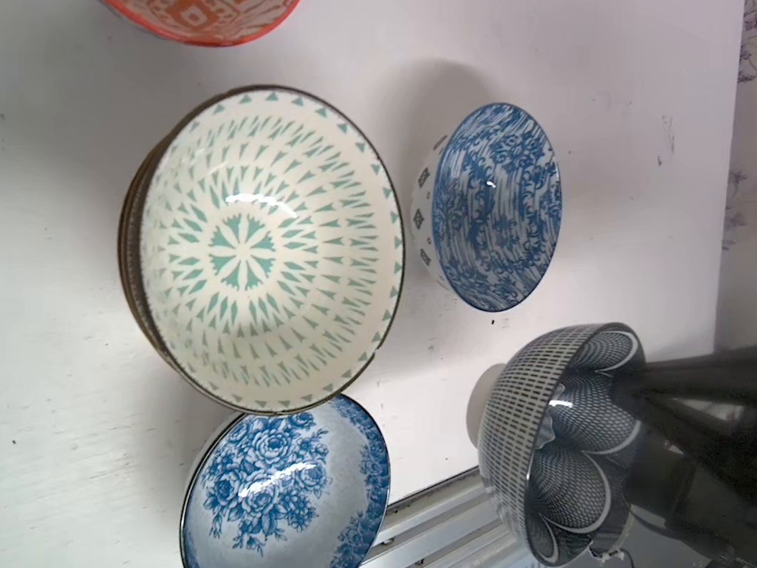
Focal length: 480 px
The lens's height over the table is 10.4 inches.
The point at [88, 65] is 0.0 inches above the table.
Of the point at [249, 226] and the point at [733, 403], the point at [249, 226] is lower.
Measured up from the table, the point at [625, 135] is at 0.0 inches.
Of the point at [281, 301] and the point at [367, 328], the point at [367, 328] is higher.
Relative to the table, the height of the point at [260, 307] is 1.7 inches.
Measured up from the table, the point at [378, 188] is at 3.4 inches.
